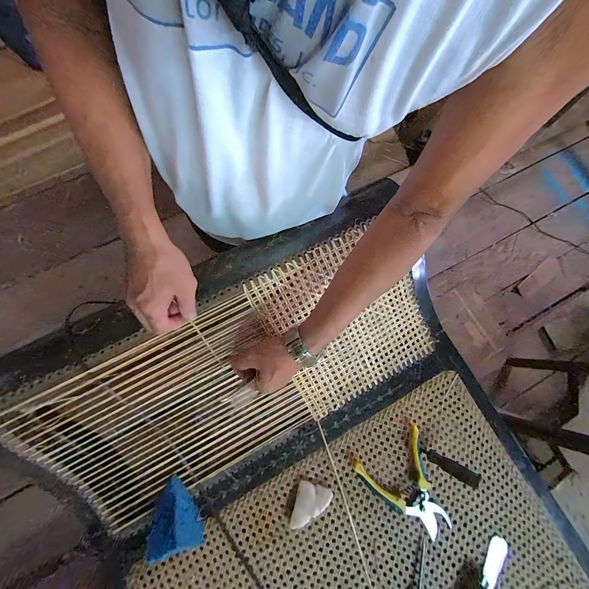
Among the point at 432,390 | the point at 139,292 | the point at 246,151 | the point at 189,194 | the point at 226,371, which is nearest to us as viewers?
the point at 246,151

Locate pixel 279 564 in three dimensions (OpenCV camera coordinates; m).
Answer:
(-0.025, 0.458, 0.437)

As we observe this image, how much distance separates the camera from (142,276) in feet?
1.008

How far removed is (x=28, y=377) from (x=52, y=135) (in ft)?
4.195

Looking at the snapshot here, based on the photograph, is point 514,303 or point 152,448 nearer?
point 152,448

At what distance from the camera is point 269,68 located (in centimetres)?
18.9

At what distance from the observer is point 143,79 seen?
22.2 centimetres

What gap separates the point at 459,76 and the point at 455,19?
3.7cm

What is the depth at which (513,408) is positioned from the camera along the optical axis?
124.0 centimetres

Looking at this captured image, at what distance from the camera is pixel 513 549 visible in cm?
45.4

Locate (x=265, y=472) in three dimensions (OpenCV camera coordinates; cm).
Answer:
(-5.3, 32.5, 47.1)

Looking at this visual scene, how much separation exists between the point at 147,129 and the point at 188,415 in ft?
1.383

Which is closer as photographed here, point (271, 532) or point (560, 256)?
point (271, 532)

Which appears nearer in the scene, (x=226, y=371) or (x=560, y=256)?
(x=226, y=371)

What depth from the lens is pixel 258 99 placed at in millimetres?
212

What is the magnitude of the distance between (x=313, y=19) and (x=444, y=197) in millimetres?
204

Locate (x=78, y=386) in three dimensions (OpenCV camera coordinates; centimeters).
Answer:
(-31.2, 13.2, 37.2)

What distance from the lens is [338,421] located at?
495 mm

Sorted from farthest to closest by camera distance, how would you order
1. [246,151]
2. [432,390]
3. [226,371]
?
1. [432,390]
2. [226,371]
3. [246,151]

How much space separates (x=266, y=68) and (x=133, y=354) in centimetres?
39.0

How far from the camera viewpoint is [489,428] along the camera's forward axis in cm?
50.2

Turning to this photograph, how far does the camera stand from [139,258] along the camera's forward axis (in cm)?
30.5

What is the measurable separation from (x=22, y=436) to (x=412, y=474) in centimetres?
62.2
